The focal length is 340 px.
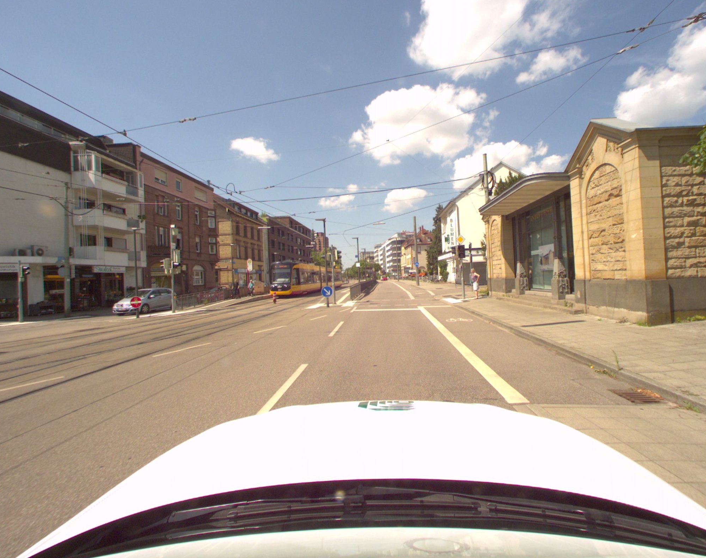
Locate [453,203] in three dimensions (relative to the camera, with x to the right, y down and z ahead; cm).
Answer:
(1236, -905, 4054)

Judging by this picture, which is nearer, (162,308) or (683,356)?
(683,356)

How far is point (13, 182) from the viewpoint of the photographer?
23.2 meters

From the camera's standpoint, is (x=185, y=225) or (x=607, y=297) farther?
(x=185, y=225)

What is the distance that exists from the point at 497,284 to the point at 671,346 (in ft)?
40.0

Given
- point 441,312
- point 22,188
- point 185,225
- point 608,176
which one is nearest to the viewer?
point 608,176

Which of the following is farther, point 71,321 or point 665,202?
point 71,321

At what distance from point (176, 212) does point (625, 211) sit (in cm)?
4311

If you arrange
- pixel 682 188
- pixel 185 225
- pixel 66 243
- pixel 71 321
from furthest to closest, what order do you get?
pixel 185 225, pixel 66 243, pixel 71 321, pixel 682 188

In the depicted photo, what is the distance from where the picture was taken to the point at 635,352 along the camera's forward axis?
560cm

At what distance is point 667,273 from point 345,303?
1579 centimetres

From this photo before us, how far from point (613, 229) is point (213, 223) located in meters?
46.6

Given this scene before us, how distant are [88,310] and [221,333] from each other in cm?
2184

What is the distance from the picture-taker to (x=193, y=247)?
43.1 metres

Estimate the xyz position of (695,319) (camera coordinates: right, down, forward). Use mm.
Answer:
(7899, 924, 7230)

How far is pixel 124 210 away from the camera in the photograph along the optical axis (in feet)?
106

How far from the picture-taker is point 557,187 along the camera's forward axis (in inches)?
428

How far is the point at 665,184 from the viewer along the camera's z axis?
728 cm

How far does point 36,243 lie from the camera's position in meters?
24.5

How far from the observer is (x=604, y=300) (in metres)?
8.85

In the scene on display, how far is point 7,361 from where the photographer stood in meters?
8.79

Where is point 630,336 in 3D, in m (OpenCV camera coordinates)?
(5.86, 1.19, 6.73)

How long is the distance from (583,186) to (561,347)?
19.1ft
